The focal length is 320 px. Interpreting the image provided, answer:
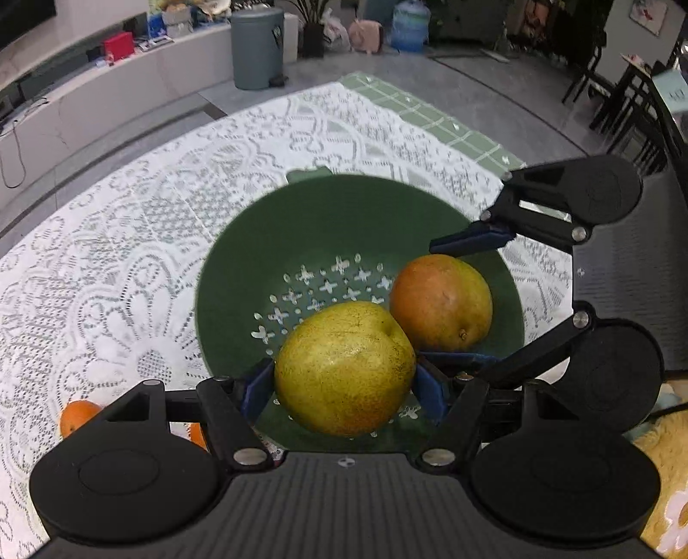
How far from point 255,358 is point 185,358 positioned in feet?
0.208

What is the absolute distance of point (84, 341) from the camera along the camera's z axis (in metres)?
0.217

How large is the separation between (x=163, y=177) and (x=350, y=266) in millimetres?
258

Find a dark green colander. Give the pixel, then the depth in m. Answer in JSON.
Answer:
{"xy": [241, 267], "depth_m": 0.210}

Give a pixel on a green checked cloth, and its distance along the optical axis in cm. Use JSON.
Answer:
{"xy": [430, 112], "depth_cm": 47.0}

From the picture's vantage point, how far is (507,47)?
2471 mm

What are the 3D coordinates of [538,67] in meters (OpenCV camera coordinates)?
(2.256, -2.561, 2.577)

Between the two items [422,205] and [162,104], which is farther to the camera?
[162,104]

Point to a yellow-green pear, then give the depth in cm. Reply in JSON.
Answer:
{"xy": [344, 366], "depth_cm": 12.1}

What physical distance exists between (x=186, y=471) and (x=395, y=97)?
0.582m

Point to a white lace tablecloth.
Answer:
[108, 258]

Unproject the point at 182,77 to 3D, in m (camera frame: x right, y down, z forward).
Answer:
(-0.780, -1.002, 1.149)

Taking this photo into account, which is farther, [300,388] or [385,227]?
[385,227]

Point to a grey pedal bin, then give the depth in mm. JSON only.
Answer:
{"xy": [257, 47], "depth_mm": 1102}

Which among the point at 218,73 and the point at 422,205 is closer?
the point at 422,205

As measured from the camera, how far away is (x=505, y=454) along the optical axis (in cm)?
5.5

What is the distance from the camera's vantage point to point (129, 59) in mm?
891

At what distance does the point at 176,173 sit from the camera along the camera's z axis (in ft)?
1.098

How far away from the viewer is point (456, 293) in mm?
163

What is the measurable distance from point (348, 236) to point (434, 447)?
21.6 cm

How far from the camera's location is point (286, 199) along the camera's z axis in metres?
0.218

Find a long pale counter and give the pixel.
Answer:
(86,99)

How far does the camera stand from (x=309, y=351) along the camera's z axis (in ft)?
0.417
